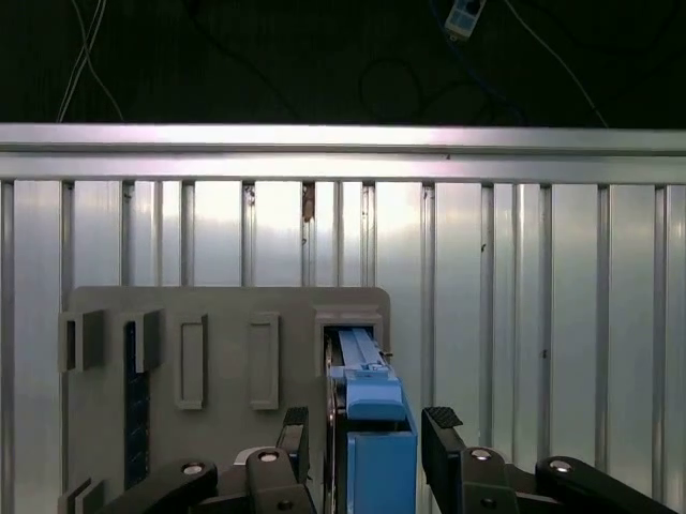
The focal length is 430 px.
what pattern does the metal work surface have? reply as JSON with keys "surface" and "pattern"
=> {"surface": "silver metal", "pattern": "parallel grooves"}
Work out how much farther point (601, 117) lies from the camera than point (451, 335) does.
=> 84.1 centimeters
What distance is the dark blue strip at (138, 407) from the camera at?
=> 26.0 centimeters
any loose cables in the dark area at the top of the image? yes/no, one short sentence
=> Yes, there are thin cables in the dark area at the top.
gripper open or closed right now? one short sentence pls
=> The gripper is open, with a gap between its two fingers.
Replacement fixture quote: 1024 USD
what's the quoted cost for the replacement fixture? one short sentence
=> The replacement fixture is quoted at 1024 USD.
